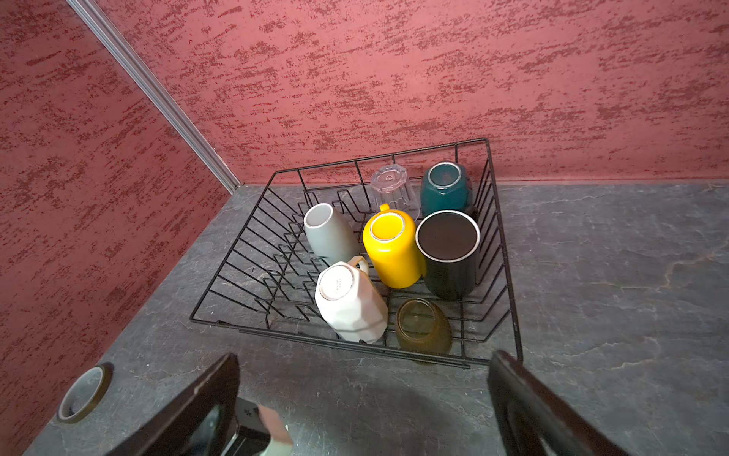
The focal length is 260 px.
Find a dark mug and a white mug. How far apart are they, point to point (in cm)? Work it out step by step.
Dark mug: at (449, 233), depth ≈ 33.3 cm
White mug: at (353, 307), depth ≈ 31.0 cm
Gap across the image ≈ 14.9 cm
Depth gap = 33.3 - 31.0 = 2.3 cm
Straight-line distance = √(gap across the image² + depth gap²) = √(14.9² + 2.3²) = 15.1 cm
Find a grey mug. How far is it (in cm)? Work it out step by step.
Location: (330, 235)
Edge pixels: (310, 245), (348, 223)
Apparent size = √((348 - 310)² + (245 - 223)²) = 44 px
Physical size ≈ 7.2 cm
Distance from the camera = focal length · physical size / apparent size = 260 · 7.2 / 44 = 42.5 cm
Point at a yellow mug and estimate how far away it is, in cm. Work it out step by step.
Location: (388, 236)
Edge pixels: (367, 253), (414, 240)
Apparent size = √((414 - 367)² + (253 - 240)²) = 49 px
Physical size ≈ 6.8 cm
Distance from the camera = focal length · physical size / apparent size = 260 · 6.8 / 49 = 36.1 cm
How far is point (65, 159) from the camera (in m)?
0.549
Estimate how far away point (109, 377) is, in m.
0.518
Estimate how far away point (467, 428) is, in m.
0.303
